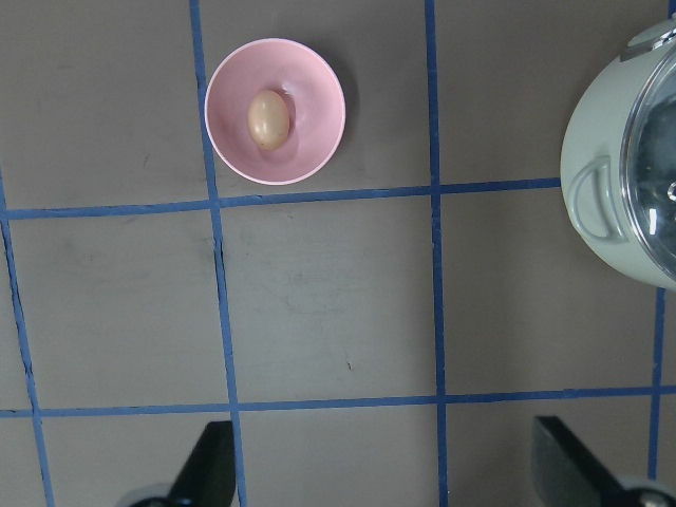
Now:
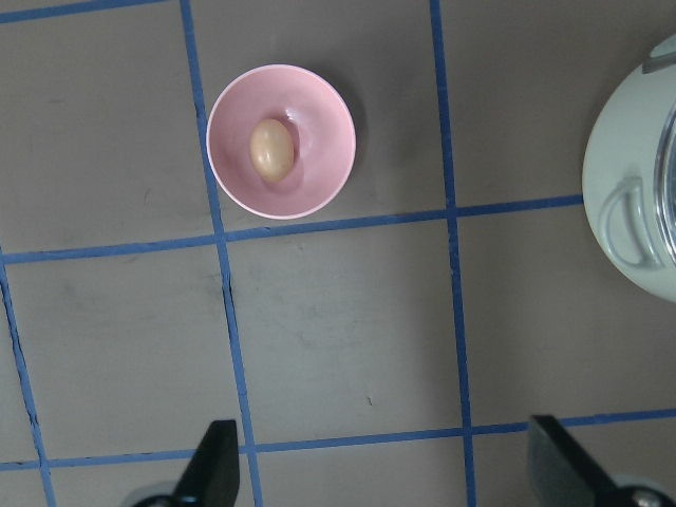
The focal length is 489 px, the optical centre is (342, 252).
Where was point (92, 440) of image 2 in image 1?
[83, 393]
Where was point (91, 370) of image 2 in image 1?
[86, 324]
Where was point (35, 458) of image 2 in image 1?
[28, 407]
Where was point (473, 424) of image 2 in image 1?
[447, 392]
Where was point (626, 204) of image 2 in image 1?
[595, 180]
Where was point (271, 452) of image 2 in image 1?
[254, 411]
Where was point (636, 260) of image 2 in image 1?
[602, 234]
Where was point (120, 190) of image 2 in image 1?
[122, 153]
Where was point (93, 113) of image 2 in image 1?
[99, 78]
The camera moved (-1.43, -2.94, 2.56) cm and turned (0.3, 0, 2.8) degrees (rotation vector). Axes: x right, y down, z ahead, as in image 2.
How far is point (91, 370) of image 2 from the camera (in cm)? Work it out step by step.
In image 1: (86, 324)
Lens distortion: small
Corrected for the turn = (86, 324) rotated by (-0.3, 0, -2.8) degrees = (90, 339)
Disparity in y = 339 - 370 = -31 px
Pixels from centre = 339 - 252 = 87 px
Depth = (focal length · move down - pixels from centre · move ahead) / disparity = (489 · (-2.94) - 87 · 2.56) / (-31) = (-1437.66 - 222.72) / (-31) = -1660.38 / (-31) = 53.6 cm
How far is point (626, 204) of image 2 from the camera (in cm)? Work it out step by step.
In image 1: (595, 180)
Lens distortion: small
Corrected for the turn = (595, 180) rotated by (-0.3, 0, -2.8) degrees = (591, 170)
Disparity in x = 591 - 626 = -35 px
Pixels from centre = 591 - 342 = 249 px
Depth = (focal length · move right - pixels from centre · move ahead) / disparity = (489 · (-1.43) - 249 · 2.56) / (-35) = (-699.27 - 637.44) / (-35) = -1336.71 / (-35) = 38.2 cm
